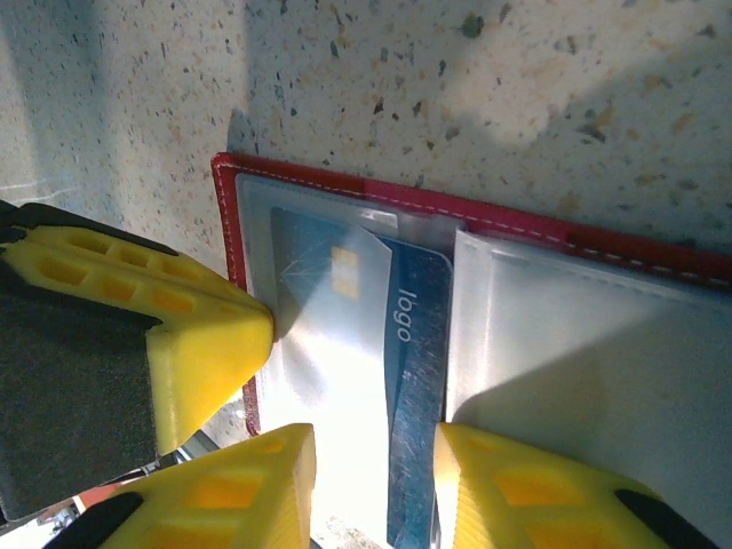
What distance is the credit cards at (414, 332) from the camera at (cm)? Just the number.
9.3
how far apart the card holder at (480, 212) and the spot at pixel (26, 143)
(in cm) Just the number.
33.0
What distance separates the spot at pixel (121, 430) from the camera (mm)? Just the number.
98
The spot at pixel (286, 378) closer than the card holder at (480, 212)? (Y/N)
N
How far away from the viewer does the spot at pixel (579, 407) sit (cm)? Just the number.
7.3
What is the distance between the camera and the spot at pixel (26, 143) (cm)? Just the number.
28.9
